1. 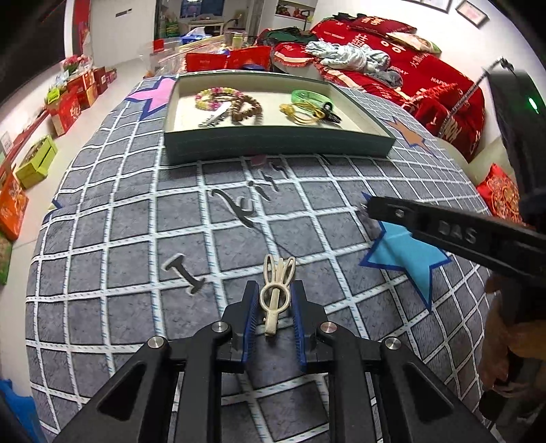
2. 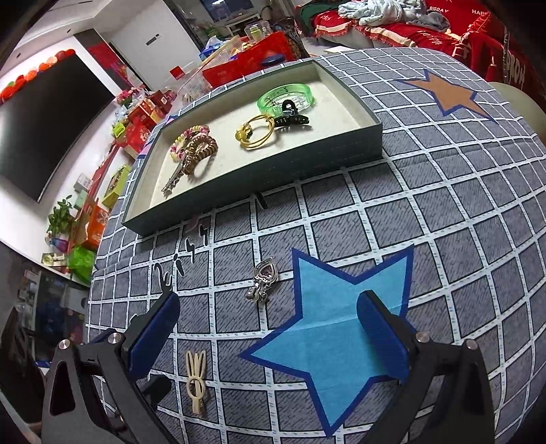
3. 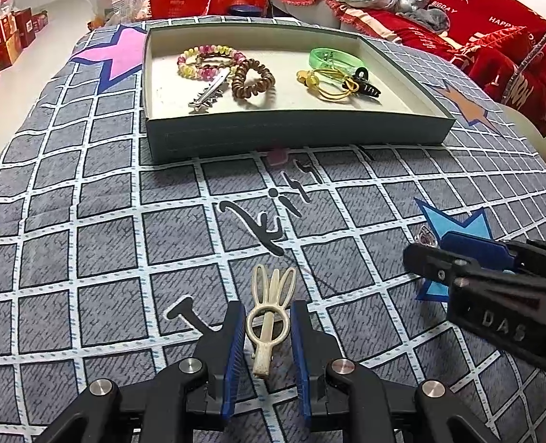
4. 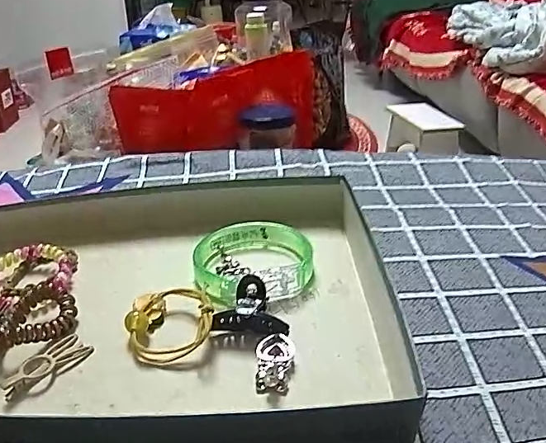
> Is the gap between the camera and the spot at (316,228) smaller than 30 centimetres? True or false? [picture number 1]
True
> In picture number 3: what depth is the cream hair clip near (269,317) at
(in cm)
Roughly 12.4 centimetres
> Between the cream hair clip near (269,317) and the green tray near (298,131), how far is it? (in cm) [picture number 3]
Roughly 14.1 centimetres
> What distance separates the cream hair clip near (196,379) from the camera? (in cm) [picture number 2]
Roughly 13.0 centimetres
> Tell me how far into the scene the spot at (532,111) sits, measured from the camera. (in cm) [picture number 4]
Roughly 124.6 centimetres
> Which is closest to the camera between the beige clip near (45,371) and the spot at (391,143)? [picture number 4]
The beige clip near (45,371)
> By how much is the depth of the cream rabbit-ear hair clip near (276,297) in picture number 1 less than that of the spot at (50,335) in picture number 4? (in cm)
13.9 centimetres
